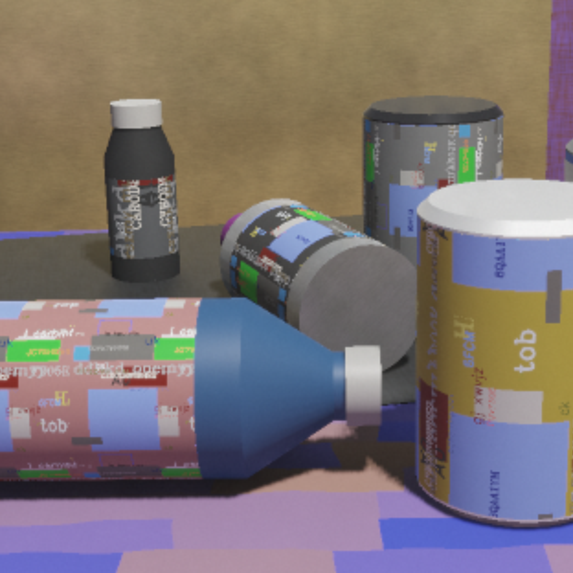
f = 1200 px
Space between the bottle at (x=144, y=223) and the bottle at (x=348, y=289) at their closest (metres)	0.05
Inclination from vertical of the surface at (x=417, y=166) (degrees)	0
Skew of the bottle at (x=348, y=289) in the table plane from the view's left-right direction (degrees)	67
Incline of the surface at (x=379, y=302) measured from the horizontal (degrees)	90
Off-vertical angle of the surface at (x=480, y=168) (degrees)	0
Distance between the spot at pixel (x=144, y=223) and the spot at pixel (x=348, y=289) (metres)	0.20
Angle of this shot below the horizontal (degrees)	17
